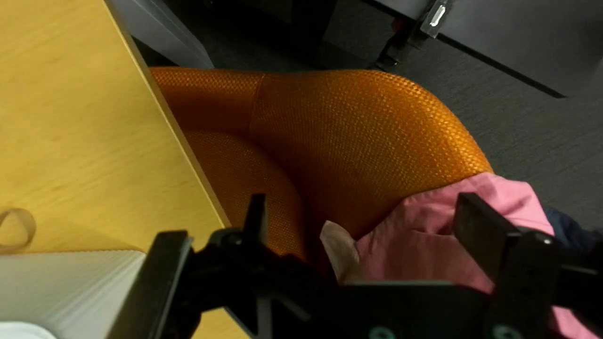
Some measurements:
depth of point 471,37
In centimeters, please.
That's 36.2 centimeters.
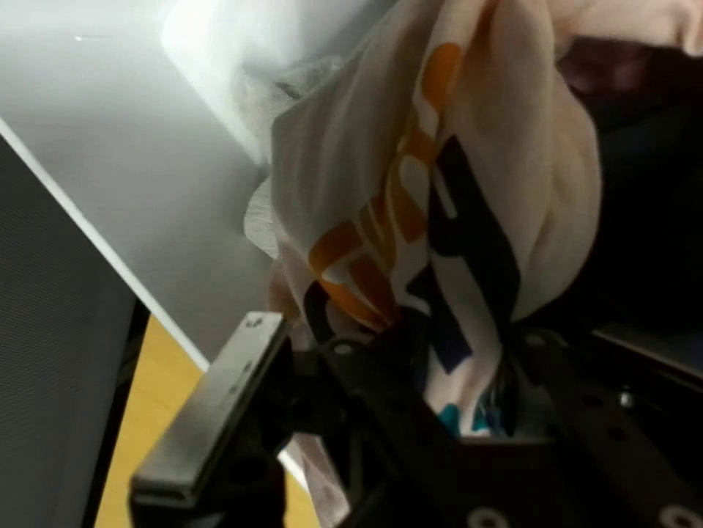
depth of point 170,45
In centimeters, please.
That's 36.9 centimeters.
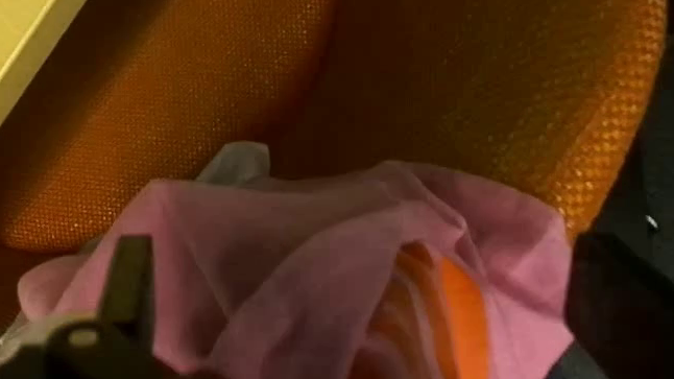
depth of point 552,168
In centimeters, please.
That's 31.4 centimeters.
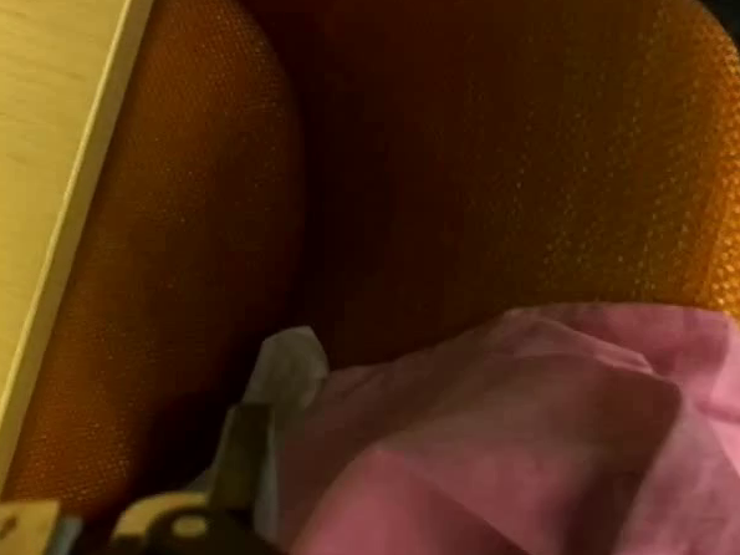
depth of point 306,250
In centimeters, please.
That's 65.3 centimeters.
